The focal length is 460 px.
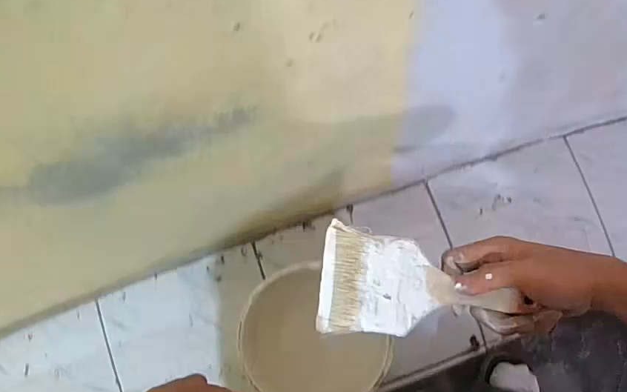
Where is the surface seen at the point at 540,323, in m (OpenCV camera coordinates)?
(0.363, 0.187, 0.637)

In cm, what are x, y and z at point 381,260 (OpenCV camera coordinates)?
(5.2, 4.9, 34.4)

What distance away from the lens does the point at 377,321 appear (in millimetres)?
331

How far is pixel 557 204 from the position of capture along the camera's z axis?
737 mm

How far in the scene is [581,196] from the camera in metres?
0.74

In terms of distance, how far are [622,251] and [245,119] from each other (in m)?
0.72

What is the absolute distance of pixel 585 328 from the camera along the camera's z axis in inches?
24.44

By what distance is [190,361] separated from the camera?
68.6 cm

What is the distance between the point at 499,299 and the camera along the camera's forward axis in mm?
325

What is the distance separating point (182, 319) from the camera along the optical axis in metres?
0.71

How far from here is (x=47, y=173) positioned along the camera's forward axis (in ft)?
1.08

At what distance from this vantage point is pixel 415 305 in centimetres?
33.3

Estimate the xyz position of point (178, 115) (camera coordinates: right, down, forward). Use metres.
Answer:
(-0.103, -0.064, 0.339)
